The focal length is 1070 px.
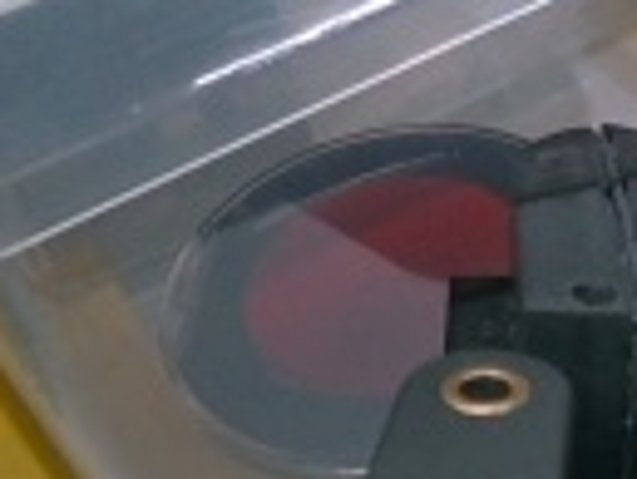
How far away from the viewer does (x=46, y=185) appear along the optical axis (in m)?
0.083

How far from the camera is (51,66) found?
0.260 feet

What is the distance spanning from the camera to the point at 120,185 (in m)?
0.085

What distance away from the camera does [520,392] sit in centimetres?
7.4

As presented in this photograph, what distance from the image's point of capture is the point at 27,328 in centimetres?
9.8

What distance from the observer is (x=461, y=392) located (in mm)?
75

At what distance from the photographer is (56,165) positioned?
8.3 centimetres

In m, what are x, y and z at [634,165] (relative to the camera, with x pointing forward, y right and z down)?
(0.112, 0.034, -0.008)

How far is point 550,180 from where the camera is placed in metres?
0.108

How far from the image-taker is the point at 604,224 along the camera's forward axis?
9.5 centimetres

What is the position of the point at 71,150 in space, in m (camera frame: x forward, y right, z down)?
(0.083, -0.018, -0.007)
